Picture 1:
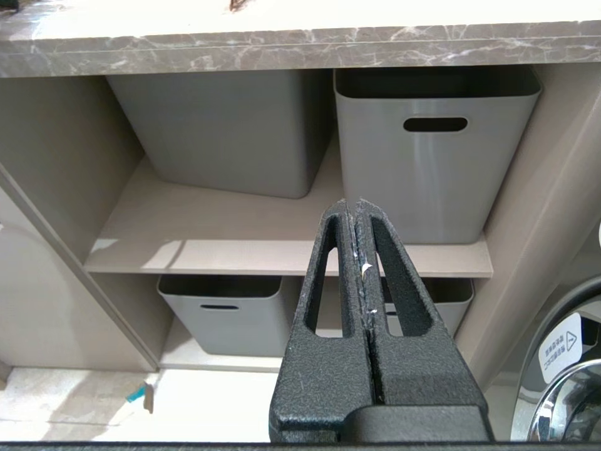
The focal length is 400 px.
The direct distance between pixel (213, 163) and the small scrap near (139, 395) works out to 62.6 centimeters.
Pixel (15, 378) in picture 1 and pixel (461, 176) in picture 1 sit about 120.5 centimeters from each other.
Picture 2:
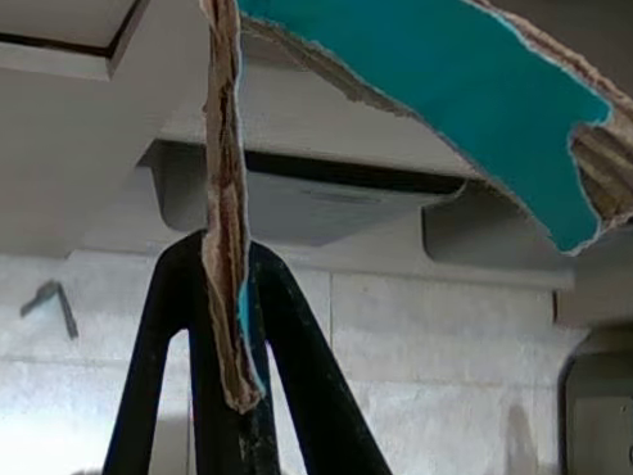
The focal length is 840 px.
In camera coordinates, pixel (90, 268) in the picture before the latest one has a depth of 75.0 centimeters.
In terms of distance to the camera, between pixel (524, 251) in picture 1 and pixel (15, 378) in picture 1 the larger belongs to pixel (15, 378) in picture 1.
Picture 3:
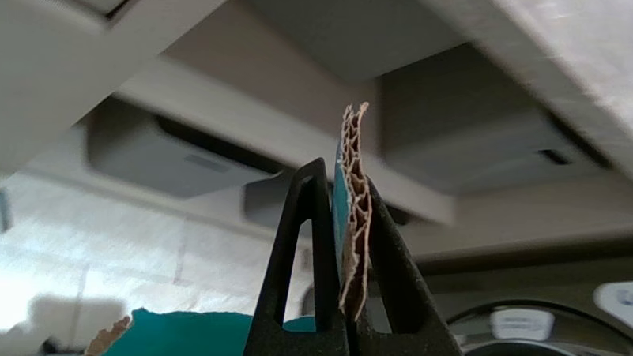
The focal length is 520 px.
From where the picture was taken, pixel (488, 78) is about 78.1 centimeters away.
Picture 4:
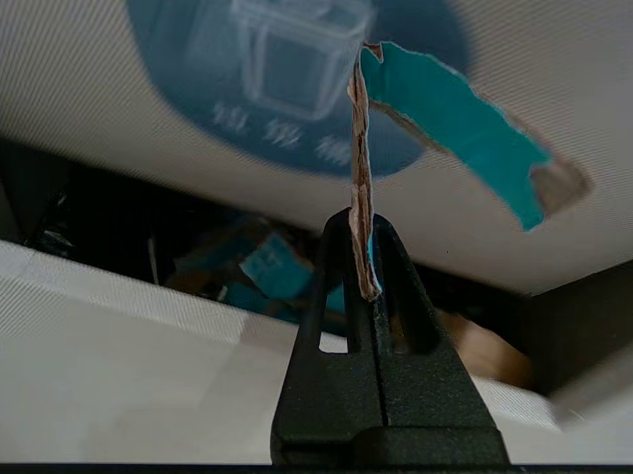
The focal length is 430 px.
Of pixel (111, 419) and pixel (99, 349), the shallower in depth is pixel (99, 349).
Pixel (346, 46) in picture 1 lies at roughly 35.7 centimeters from the camera.
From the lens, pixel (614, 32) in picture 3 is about 54.9 centimeters away.
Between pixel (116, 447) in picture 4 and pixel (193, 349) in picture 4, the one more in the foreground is pixel (193, 349) in picture 4.
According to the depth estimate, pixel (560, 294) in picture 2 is 131.0 centimeters from the camera.
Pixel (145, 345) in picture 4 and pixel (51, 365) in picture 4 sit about 5.5 centimeters from each other.
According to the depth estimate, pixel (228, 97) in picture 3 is 73.2 centimeters from the camera.
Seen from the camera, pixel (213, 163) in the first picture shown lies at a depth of 79.0 centimeters.
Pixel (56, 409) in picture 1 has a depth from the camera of 103.0 centimeters.
